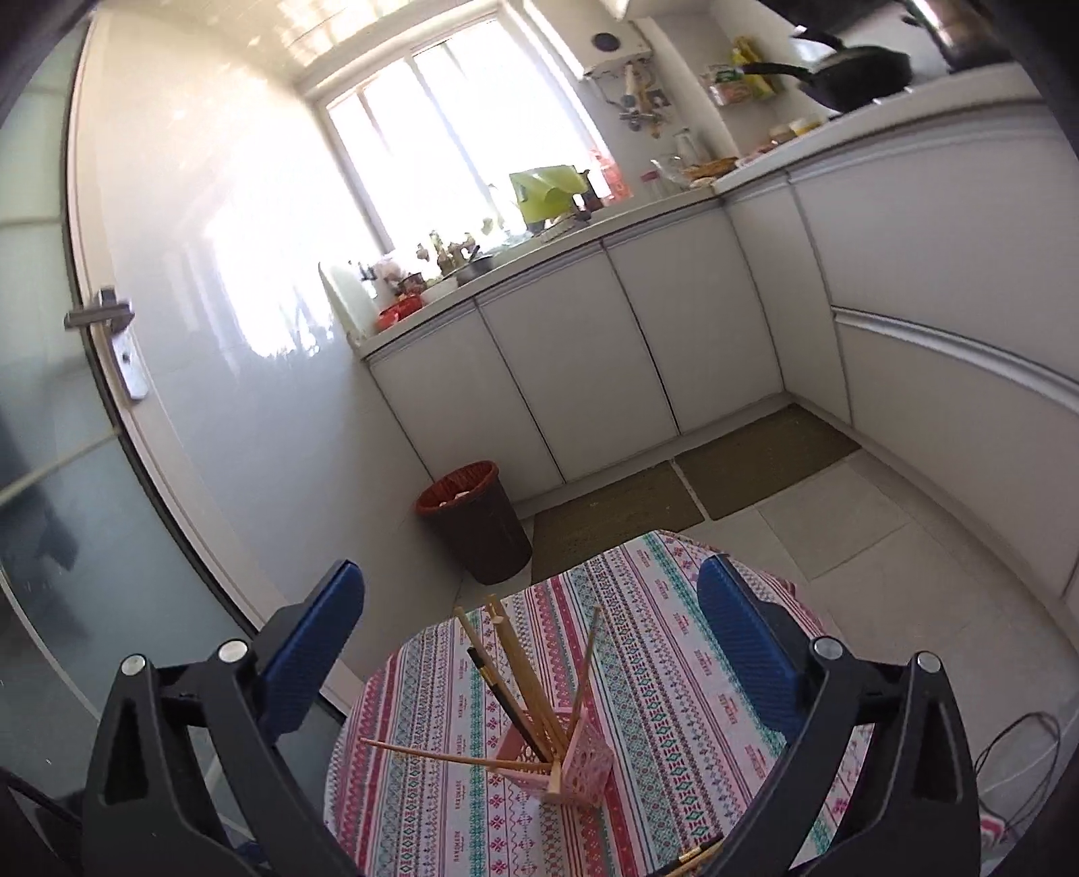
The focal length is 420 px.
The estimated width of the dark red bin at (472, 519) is 21.6 cm.
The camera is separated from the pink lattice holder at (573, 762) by 26.7 cm.
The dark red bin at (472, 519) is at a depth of 108.5 cm.
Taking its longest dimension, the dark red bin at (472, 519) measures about 36.8 cm.
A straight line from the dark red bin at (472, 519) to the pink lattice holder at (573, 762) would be 84.4 cm long.
